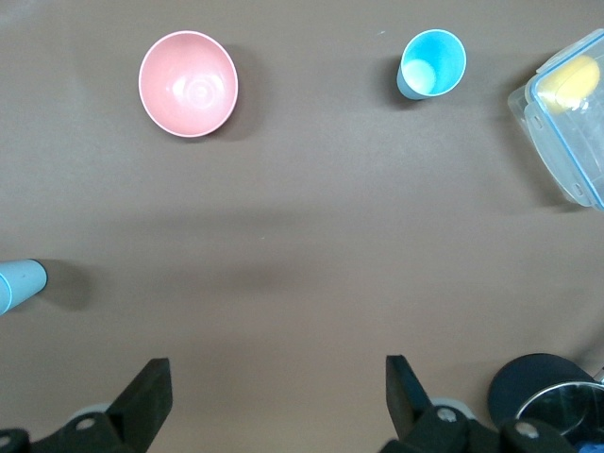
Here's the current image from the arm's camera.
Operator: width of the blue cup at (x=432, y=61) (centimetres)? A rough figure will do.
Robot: around 9 centimetres
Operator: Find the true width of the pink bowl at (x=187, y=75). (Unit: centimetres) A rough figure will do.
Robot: around 13 centimetres
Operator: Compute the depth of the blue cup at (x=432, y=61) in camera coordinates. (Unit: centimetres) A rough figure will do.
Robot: around 49 centimetres
